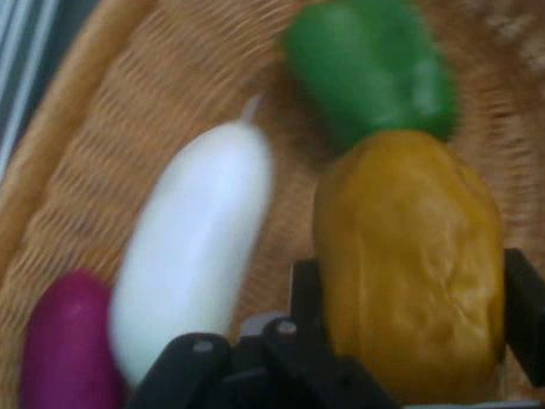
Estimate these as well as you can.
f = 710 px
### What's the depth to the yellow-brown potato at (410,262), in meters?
~0.161m

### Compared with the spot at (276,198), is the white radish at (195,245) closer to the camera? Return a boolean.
True

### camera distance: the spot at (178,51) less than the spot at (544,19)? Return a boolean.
False

